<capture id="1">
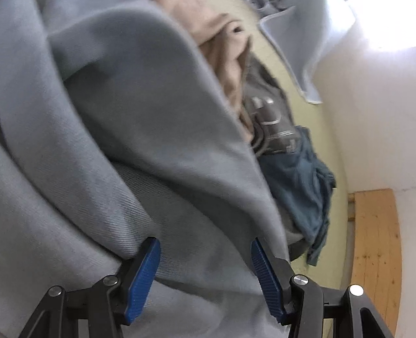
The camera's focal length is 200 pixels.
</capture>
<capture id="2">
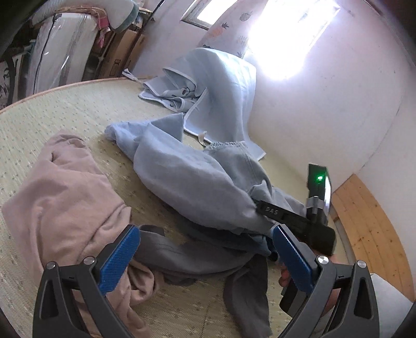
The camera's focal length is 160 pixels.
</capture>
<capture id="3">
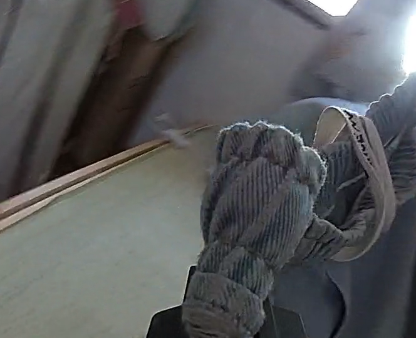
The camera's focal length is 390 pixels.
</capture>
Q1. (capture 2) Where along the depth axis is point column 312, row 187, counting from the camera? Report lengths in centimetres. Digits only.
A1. 20.9

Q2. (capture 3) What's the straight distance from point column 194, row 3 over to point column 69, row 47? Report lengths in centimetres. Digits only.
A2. 33.8

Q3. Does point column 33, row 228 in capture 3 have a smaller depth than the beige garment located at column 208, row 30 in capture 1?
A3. No

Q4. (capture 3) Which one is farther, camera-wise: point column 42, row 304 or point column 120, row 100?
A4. point column 120, row 100

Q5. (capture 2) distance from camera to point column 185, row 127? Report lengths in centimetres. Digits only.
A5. 63.3

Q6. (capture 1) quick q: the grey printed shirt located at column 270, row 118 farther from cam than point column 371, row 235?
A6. No

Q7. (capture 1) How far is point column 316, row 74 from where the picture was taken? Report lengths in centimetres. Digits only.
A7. 102.5

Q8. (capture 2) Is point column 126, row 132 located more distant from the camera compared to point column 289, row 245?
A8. Yes

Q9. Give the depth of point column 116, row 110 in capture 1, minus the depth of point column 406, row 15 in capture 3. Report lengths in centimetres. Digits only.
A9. -103.0

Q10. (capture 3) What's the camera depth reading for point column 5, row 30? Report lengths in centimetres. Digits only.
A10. 66.9

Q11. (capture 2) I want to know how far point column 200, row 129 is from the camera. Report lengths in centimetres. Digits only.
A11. 69.1

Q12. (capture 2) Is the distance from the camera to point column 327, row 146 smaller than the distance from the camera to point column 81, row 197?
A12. No

